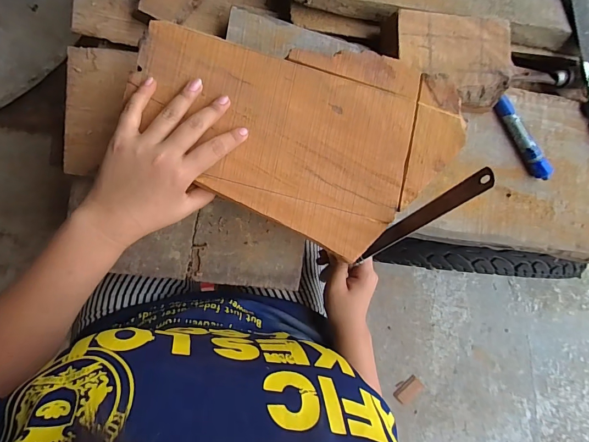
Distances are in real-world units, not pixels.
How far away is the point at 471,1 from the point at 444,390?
1.19 meters

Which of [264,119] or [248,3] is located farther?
[248,3]

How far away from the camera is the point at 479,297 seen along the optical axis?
51.58 inches

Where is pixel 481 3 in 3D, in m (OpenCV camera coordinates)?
(0.241, -0.284, 0.488)

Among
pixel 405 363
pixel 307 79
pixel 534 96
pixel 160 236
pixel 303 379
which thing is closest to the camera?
pixel 303 379

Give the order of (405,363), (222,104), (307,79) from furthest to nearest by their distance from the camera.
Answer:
1. (405,363)
2. (307,79)
3. (222,104)

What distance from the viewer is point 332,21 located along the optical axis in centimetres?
44.9

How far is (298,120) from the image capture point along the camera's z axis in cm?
36.6

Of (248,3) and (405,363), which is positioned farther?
(405,363)

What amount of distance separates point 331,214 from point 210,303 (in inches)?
7.39

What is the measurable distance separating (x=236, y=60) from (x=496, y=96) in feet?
1.08

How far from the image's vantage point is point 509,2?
50.4 cm

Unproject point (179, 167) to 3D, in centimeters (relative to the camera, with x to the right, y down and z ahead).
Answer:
(-10.1, -4.6, 30.2)

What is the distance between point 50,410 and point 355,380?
0.21 meters

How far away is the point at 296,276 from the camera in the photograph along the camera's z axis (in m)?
0.47

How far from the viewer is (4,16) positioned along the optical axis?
84.6 centimetres

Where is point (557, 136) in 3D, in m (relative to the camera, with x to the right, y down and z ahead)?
(0.368, -0.120, 0.542)

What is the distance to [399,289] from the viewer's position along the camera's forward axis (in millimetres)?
1250

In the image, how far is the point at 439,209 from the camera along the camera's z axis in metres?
0.35

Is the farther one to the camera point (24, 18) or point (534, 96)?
point (24, 18)

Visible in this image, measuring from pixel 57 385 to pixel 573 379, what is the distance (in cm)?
172.3

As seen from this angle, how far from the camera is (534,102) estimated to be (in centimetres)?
52.6

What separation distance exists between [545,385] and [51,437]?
5.355 feet
